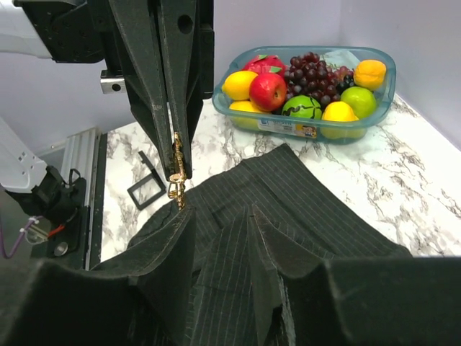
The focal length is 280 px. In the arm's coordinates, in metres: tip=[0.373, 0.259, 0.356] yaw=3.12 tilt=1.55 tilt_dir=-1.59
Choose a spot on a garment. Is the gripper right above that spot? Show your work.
Garment: at (274, 182)
Where the gripper would land: (274, 330)
Error right in the picture ≈ 0.026 m
Error up in the picture ≈ 0.258 m
Picture right, in the arm's axes = (cos(yaw), sin(yaw)) = (cos(3.12), sin(3.12)) = (-1.000, 0.022)
Picture up, in the arm's axes = (-sin(yaw), cos(yaw)) = (-0.022, -1.000)
Move = error right × picture right + error up × picture up = 0.026 × (-1.000, 0.022) + 0.258 × (-0.022, -1.000) = (-0.032, -0.257) m
Goal = tip + move = (0.373, 0.259) + (-0.032, -0.257) = (0.341, 0.002) m
Distance to move = √((-0.032)² + (-0.257)²) = 0.259 m
Lined up (within 0.02 m)? 0.259 ≥ 0.02, so no
